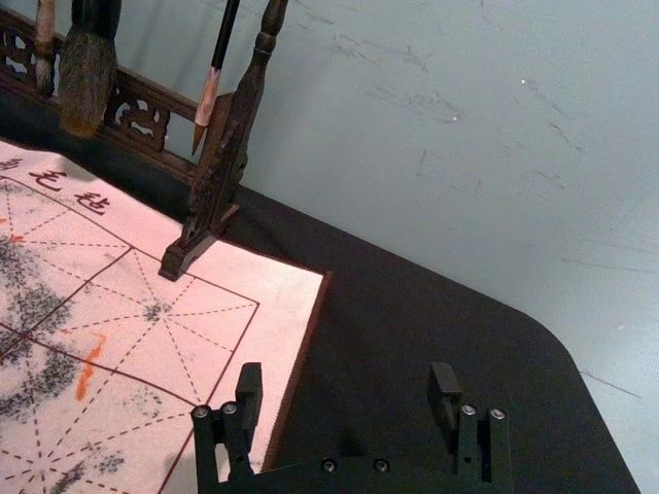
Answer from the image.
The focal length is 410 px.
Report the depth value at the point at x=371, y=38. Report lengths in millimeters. Roughly 352 millimeters.
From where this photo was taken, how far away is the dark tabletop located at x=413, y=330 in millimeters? Roughly 345 millimeters.
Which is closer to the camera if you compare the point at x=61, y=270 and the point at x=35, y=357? The point at x=35, y=357.
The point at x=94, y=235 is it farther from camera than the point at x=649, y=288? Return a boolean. False
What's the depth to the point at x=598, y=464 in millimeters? Roughly 305 millimeters.
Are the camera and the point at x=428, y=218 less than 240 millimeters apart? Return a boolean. False
